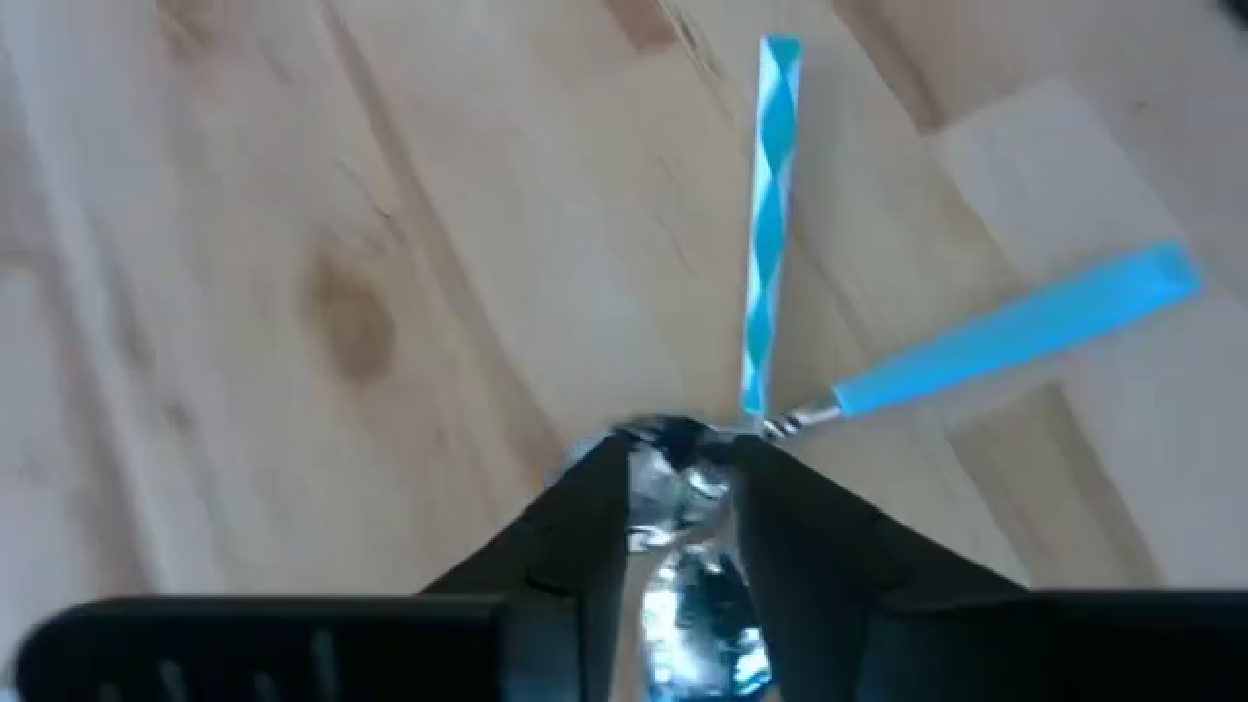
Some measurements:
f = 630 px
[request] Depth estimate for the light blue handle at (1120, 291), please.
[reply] Approx. 14.0 cm
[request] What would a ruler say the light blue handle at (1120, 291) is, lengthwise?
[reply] Approx. 8.7 cm
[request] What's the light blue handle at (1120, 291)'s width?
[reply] Approx. 1.2 cm
